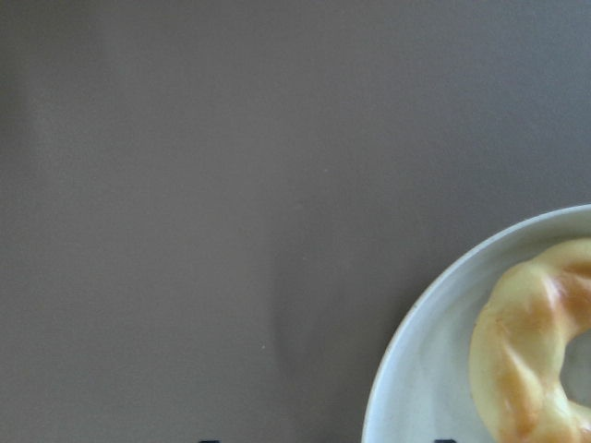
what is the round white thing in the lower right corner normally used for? holding or serving food
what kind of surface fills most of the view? It's a plain, smooth, dark grey surface, probably a tabletop.
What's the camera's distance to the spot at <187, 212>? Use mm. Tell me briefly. 195 millimeters, roughly.
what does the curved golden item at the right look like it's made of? It looks like baked dough with a smooth, glossy golden surface.
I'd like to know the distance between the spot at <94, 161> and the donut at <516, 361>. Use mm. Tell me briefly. About 195 millimeters, straight-line.
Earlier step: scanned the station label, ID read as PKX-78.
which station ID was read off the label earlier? PKX-78
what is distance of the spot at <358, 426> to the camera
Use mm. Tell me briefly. Somewhere near 188 millimeters.
